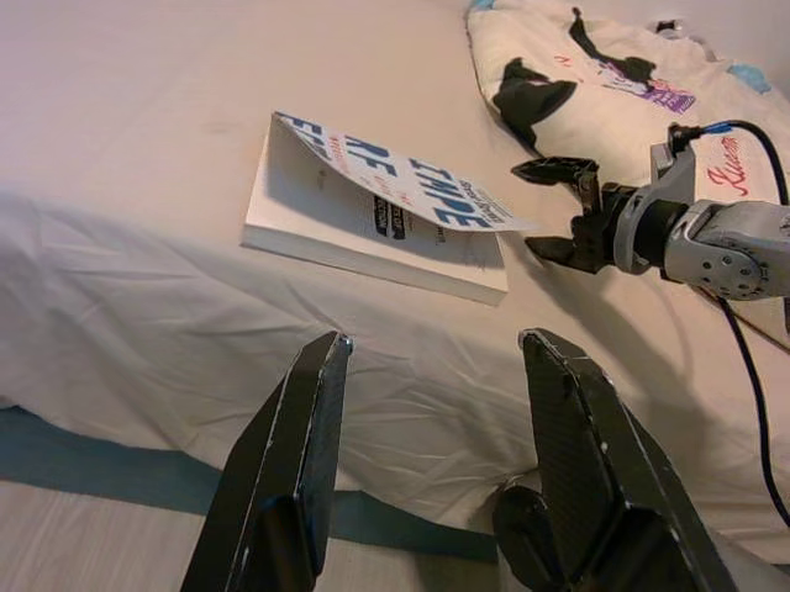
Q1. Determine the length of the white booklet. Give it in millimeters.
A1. The estimated length of the white booklet is 183 mm.

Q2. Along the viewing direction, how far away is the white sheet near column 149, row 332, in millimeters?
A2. The estimated depth of the white sheet near column 149, row 332 from the camera is 319 mm.

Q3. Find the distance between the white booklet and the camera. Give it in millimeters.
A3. The estimated depth of the white booklet from the camera is 356 mm.

